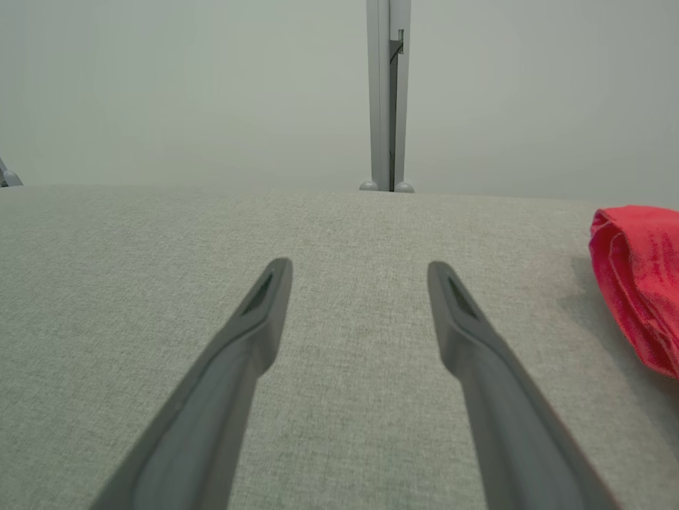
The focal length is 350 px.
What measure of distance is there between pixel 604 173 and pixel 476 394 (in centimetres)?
68.6

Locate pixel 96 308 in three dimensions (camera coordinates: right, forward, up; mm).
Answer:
(-170, 252, -37)

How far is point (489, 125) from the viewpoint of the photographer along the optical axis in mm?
578

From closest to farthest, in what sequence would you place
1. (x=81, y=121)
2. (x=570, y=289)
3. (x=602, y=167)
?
(x=570, y=289)
(x=602, y=167)
(x=81, y=121)

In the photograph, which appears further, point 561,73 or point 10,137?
point 10,137

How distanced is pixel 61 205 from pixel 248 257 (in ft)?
0.99

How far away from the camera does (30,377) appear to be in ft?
0.68

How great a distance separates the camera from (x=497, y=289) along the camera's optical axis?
23.4 centimetres

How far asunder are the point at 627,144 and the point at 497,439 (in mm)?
690

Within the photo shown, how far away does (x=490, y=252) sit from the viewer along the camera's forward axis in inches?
10.68

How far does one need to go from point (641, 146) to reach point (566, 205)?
35.0cm

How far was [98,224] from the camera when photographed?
0.37 metres

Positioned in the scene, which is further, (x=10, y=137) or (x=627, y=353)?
(x=10, y=137)

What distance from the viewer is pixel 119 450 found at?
0.554ft

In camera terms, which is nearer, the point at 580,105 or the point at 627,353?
the point at 627,353

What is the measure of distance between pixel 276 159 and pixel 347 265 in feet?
1.68

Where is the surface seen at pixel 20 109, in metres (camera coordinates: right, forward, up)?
(-0.739, 0.814, 0.336)

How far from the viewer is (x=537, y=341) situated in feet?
0.64

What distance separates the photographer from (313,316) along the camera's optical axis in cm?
22.7

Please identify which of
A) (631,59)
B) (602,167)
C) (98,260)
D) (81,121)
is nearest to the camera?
(98,260)

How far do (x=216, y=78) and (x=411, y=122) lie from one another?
375 millimetres

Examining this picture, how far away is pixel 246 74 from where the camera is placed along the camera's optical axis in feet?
2.10

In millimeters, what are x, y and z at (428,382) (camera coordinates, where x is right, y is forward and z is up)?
(47, 181, -67)
